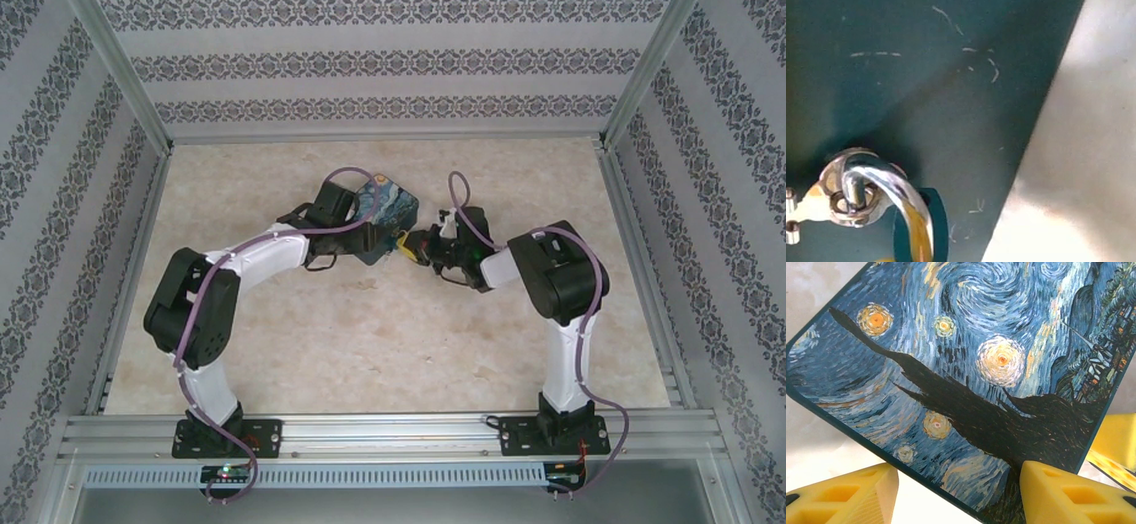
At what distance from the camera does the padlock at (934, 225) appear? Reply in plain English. The padlock at (934, 225) sits 9.3 centimetres from the camera.
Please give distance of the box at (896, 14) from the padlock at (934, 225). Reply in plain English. The real-world distance between the box at (896, 14) and the padlock at (934, 225) is approximately 4.4 centimetres.
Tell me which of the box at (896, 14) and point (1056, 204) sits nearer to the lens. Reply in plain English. Of the box at (896, 14) and point (1056, 204), the shallower in depth is the box at (896, 14).
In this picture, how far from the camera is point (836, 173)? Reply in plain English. Point (836, 173) sits 8.8 centimetres from the camera.
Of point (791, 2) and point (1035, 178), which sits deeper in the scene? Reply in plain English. Of point (791, 2) and point (1035, 178), the one farther from the camera is point (1035, 178).
